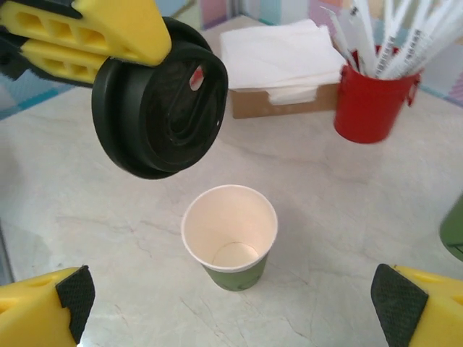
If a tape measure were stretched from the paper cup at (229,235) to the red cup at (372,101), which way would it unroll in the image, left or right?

right

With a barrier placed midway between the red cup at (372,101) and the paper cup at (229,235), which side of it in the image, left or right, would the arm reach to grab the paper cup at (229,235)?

left

